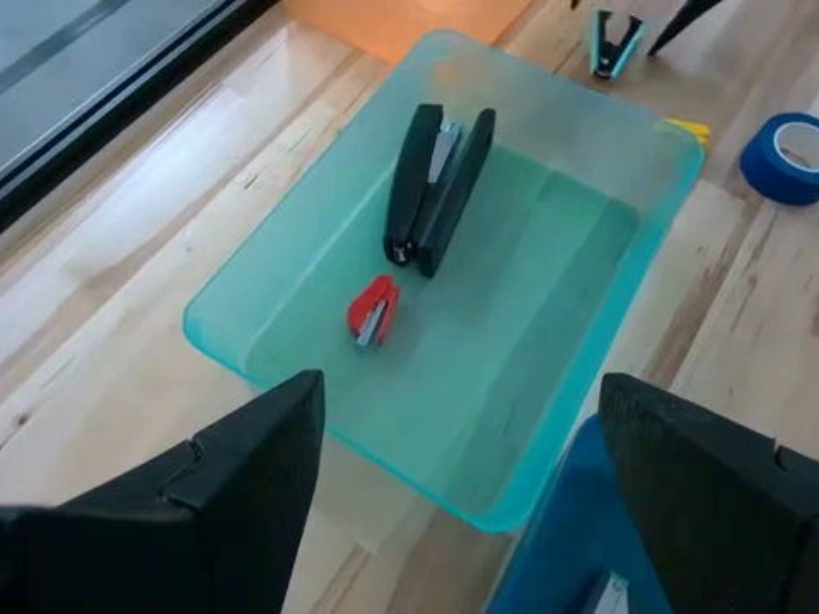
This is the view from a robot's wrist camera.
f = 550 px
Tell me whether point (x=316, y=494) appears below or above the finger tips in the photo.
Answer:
below
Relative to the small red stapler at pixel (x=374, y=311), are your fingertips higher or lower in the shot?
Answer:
lower
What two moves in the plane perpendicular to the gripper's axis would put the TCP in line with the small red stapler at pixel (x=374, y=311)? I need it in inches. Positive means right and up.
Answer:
[-1.4, -2.2]
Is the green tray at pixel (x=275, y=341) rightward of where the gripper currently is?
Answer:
nope
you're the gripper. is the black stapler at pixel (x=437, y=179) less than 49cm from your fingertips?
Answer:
yep
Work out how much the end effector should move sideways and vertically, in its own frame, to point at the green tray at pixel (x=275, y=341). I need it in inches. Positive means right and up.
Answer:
[-3.8, -3.0]
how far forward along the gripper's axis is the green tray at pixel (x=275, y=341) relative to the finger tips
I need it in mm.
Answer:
212
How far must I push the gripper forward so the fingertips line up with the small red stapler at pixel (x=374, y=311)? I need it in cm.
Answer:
20.9
